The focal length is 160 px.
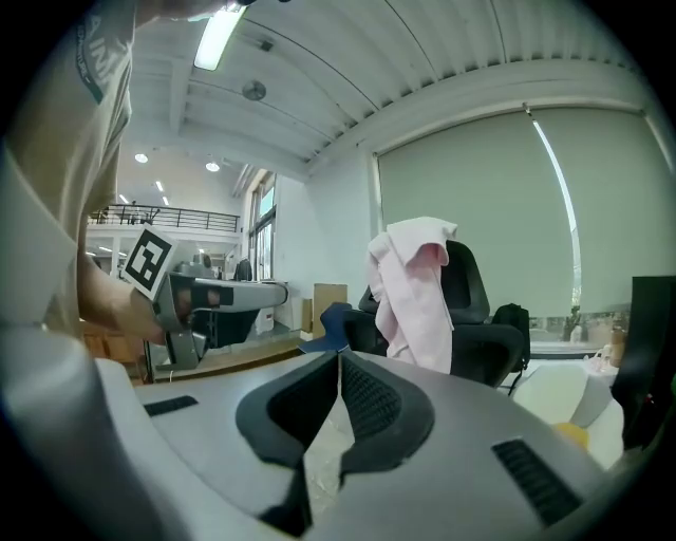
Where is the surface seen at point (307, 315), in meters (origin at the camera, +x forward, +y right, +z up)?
(2.335, -0.478, -0.684)

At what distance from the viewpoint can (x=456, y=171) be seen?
115.4 cm

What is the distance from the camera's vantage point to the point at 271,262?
13.639ft

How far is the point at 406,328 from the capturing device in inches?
9.42

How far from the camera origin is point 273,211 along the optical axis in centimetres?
420.7

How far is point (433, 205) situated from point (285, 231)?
2592 millimetres

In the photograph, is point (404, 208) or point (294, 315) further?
point (294, 315)

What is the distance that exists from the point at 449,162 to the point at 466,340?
170.8cm

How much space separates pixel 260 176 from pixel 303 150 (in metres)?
4.467

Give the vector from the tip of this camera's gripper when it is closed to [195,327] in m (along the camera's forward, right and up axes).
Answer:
(0.033, -0.157, -0.012)

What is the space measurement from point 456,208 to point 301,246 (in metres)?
2.200

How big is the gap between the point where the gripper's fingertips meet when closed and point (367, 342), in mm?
414

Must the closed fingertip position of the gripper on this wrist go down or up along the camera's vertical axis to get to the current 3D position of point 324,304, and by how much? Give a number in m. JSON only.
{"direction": "down", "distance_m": 0.413}

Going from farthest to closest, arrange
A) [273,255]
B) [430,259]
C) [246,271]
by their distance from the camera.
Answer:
[246,271]
[273,255]
[430,259]

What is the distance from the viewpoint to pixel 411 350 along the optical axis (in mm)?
225

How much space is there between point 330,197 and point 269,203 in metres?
3.570

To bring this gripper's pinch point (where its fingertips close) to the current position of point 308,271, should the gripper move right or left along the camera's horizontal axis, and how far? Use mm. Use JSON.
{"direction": "left", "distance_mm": 465}

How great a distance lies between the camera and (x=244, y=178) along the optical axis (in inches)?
215.53

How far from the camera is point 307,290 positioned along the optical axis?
2.449 meters

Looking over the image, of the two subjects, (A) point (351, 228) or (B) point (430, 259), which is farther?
(A) point (351, 228)

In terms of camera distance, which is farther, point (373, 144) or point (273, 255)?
point (273, 255)

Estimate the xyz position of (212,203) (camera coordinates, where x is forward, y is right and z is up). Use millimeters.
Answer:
(5771, -5709, 3012)

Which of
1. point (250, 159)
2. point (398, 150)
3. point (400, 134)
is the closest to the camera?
point (400, 134)

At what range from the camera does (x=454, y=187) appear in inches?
46.78

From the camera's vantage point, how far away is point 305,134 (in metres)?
1.760

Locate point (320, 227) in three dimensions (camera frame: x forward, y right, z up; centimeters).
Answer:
(223.2, -27.2, 60.9)

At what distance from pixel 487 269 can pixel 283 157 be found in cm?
289.1
